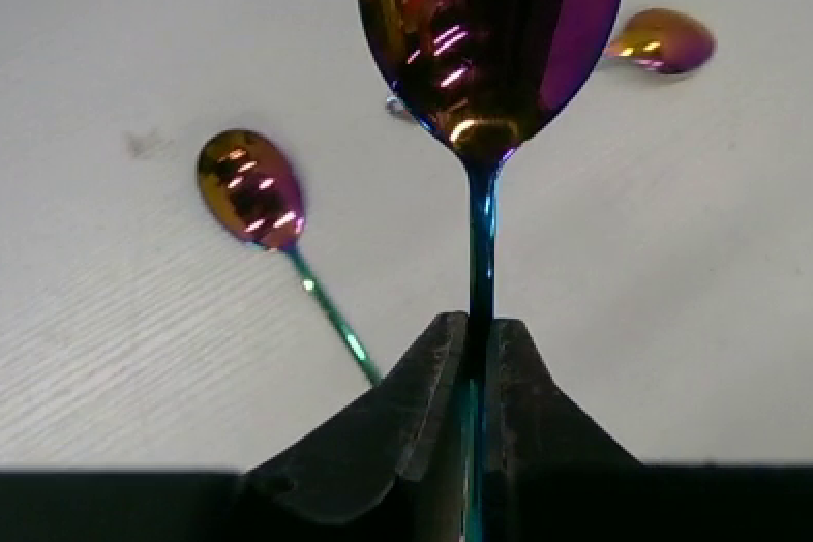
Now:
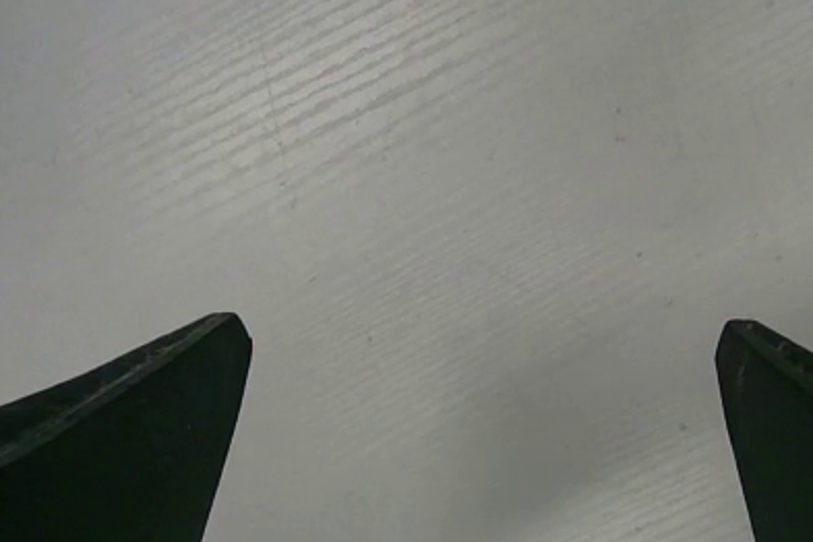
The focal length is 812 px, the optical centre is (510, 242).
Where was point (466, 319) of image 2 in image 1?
out of view
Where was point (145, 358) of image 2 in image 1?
on the gripper
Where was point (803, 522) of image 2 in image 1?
on the gripper
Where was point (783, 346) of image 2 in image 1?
on the gripper
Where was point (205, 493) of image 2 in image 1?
on the gripper
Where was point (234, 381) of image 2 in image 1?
on the gripper
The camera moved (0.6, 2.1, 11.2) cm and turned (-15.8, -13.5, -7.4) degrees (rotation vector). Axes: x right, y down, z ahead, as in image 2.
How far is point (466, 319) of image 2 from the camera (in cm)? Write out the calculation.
Match in image 1: out of view, so can't triangulate
Estimated depth ≈ 25.4 cm
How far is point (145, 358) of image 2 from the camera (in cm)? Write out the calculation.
Match in image 1: it moves with the camera, so can't triangulate
Estimated depth ≈ 11.7 cm
